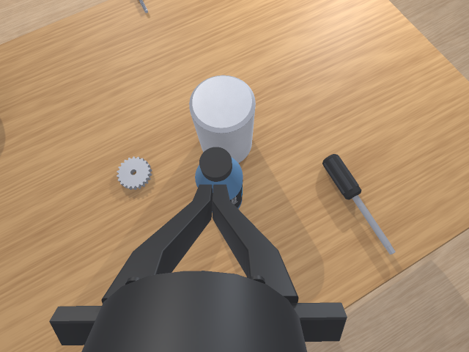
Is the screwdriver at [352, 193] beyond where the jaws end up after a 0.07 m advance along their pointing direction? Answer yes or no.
Yes.
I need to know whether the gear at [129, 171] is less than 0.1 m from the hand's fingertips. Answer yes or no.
No.
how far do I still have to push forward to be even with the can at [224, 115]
Approximately 16.4 cm.
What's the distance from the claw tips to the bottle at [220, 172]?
Estimated at 9.7 cm.
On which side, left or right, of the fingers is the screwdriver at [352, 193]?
Should be right.
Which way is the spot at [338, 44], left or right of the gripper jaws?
From what I can see, right.
